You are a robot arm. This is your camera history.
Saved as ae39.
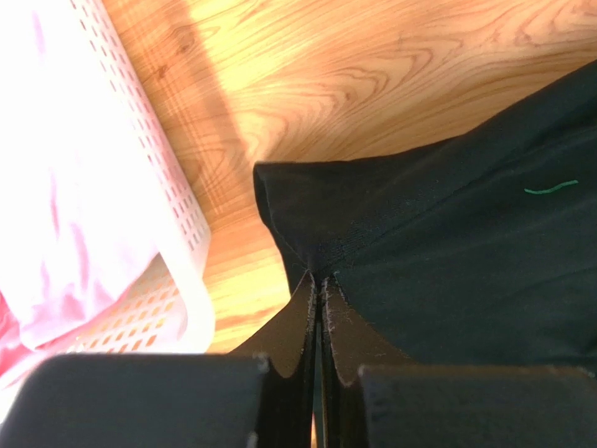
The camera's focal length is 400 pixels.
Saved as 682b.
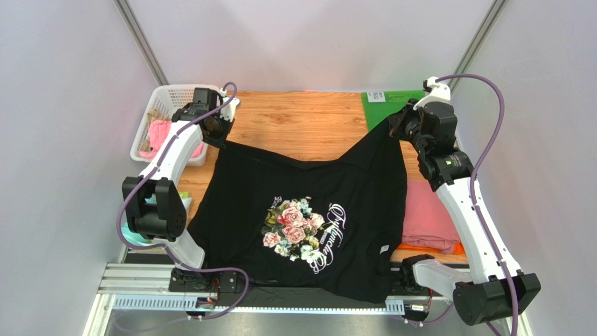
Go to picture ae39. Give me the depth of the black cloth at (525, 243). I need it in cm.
~24.4 centimeters.
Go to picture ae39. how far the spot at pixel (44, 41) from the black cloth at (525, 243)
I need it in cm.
~31.2 centimeters.
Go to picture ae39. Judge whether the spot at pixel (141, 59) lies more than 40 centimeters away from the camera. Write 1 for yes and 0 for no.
0
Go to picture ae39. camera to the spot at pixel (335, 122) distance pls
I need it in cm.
~26.6 centimeters.
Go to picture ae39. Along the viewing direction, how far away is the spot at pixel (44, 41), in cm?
~24.0 centimeters.
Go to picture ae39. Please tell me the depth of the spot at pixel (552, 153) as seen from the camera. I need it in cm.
~21.9 centimeters.
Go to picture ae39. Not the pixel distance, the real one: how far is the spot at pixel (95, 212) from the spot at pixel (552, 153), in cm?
~27.7 centimeters.
